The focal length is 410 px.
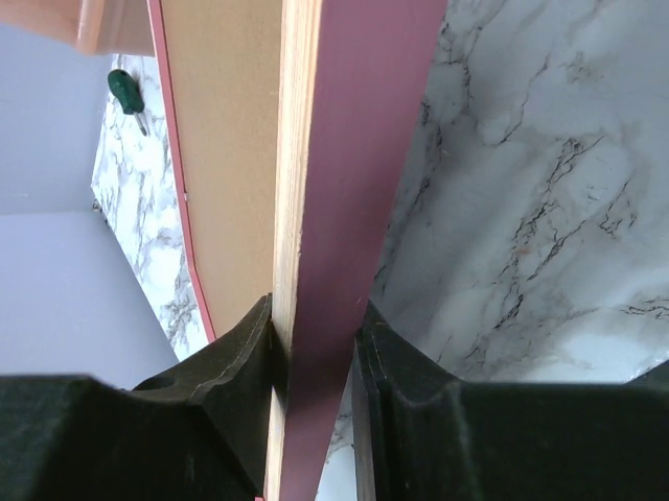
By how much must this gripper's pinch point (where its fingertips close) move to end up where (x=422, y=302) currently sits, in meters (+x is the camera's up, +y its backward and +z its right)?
(-0.016, -0.159, 0.071)

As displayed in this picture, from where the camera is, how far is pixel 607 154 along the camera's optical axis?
21.8 cm

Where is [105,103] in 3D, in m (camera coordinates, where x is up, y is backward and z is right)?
(0.250, -0.667, -0.383)

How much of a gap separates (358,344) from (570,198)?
0.635 ft

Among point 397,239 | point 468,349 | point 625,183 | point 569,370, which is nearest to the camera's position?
point 625,183

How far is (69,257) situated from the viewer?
0.70m

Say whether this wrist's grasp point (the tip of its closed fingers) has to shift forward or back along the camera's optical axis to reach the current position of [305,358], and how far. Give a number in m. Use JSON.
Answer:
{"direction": "back", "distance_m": 0.038}

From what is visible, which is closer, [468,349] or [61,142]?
[468,349]

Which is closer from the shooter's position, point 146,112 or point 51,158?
point 146,112

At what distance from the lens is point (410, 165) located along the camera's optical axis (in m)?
0.30

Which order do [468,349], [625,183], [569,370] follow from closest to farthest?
[625,183] → [569,370] → [468,349]

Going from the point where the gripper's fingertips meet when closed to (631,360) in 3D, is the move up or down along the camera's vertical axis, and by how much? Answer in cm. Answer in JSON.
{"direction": "down", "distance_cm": 3.9}

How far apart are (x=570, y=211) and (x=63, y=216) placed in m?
0.83

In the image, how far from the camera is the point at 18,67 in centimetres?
56.1

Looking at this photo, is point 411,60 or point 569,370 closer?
point 411,60

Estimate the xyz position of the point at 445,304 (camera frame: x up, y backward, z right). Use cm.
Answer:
(-3.5, -29.5, 7.8)

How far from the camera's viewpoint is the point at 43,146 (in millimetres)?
658

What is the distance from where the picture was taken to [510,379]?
270 mm

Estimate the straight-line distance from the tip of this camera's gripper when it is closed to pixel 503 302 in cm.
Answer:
16.5

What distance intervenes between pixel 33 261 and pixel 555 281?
2.495 feet

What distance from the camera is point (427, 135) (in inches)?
11.29

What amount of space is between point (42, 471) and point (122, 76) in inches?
25.23

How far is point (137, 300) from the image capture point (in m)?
0.70

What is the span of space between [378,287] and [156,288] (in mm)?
422

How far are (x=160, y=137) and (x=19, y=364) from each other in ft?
1.20

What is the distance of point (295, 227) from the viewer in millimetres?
86

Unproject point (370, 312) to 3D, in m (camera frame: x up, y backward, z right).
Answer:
(-0.017, -0.121, 0.010)
